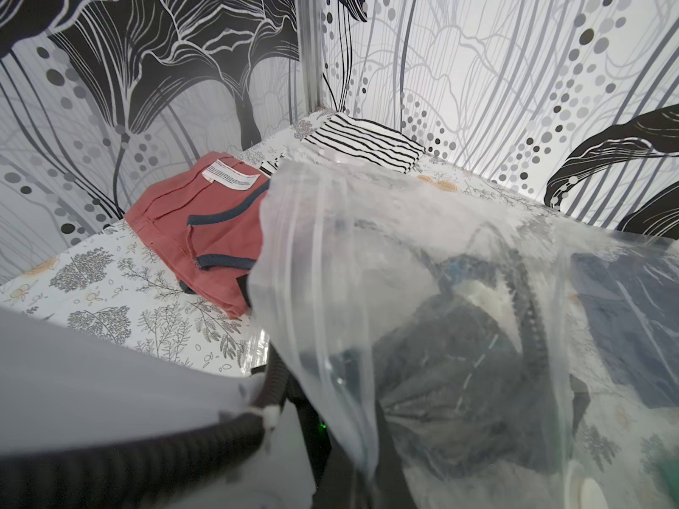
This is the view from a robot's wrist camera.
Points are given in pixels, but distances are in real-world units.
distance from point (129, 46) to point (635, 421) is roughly 71.2 cm
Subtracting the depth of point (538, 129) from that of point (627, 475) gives -19.9 cm.
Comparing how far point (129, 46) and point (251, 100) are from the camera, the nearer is point (129, 46).
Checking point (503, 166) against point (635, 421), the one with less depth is point (635, 421).
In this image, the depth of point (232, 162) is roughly 46.6 cm.
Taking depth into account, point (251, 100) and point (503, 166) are 49.1 cm apart.
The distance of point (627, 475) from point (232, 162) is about 58.3 cm.
